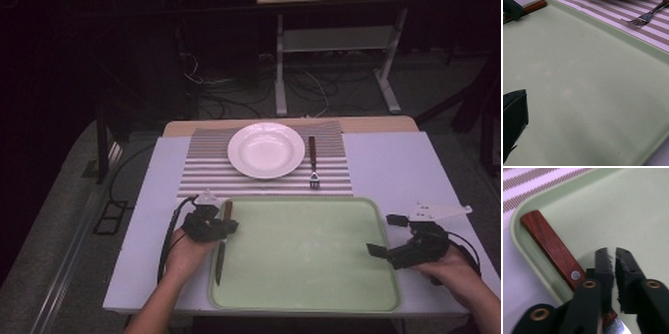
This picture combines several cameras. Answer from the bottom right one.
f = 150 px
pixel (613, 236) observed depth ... 13.2 cm
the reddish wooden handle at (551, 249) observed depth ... 11.2 cm
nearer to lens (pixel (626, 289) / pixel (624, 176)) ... Pixel (626, 289)
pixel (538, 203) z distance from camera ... 13.0 cm
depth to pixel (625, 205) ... 14.9 cm
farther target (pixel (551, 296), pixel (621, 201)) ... Pixel (621, 201)
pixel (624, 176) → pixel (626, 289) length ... 14.2 cm
